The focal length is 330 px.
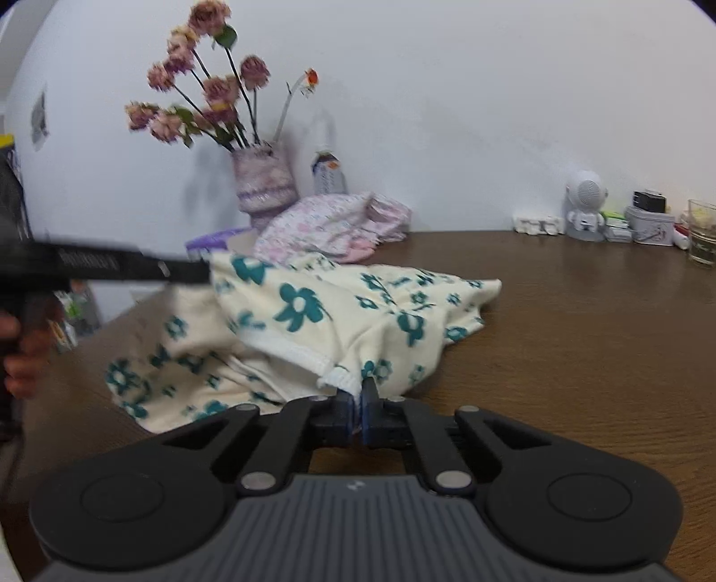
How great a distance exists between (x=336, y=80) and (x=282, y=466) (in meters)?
0.767

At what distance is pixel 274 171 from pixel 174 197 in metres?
0.487

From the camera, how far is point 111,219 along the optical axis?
1.094m

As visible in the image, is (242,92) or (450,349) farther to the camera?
(242,92)

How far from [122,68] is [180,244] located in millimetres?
743

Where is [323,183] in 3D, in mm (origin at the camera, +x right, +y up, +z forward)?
(-70, 248, 662)

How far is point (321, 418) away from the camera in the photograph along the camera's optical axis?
0.312ft

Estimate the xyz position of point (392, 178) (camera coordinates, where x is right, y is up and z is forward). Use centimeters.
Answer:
(7.6, 26.8, 68.5)

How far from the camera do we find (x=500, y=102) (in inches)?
21.07

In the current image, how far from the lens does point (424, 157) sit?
0.643 metres

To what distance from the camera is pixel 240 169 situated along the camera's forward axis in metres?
0.655

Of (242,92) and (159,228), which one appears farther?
(159,228)

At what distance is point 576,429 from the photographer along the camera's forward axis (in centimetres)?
18.6

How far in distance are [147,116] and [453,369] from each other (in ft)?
2.641

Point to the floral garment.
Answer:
(313, 314)

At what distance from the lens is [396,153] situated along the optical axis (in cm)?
65.8

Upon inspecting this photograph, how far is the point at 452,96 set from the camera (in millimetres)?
563

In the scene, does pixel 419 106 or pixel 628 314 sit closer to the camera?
pixel 628 314
